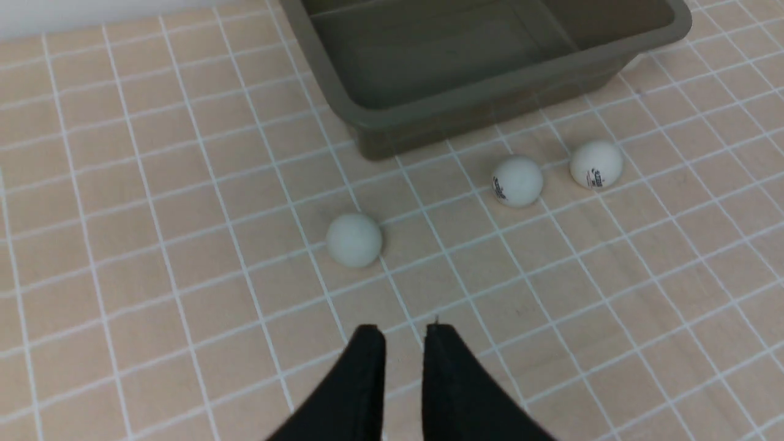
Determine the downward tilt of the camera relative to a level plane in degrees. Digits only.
61
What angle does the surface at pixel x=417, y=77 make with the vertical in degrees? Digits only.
90
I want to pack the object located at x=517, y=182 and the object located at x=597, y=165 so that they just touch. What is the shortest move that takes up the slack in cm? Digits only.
4
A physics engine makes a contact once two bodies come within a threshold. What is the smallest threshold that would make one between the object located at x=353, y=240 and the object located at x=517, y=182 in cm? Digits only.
10
